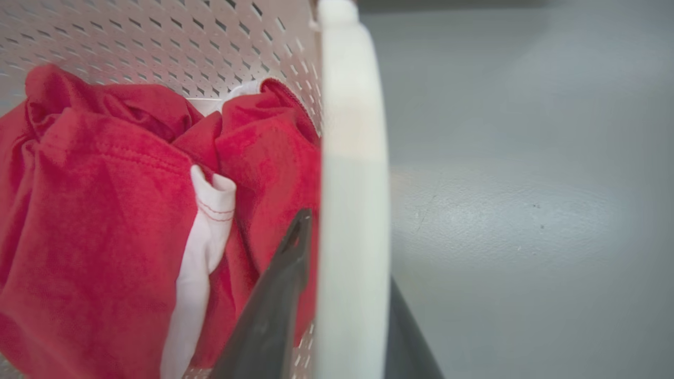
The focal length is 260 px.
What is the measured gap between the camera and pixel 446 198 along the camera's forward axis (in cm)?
17.8

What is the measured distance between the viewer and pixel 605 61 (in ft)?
0.533

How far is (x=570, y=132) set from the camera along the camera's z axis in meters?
0.165

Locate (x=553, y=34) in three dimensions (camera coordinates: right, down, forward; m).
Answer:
(0.147, -0.118, 0.169)

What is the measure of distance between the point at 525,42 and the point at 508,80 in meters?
0.029

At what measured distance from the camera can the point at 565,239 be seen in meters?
0.165

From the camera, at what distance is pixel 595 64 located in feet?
0.537

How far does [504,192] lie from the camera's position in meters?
0.174

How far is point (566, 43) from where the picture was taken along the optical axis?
0.168 metres

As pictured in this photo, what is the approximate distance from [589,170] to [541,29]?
0.101m

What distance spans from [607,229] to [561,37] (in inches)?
5.17

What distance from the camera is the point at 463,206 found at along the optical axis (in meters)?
0.177

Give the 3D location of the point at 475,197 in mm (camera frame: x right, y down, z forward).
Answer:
(95, -8, 177)

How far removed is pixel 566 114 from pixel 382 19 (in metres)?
0.145
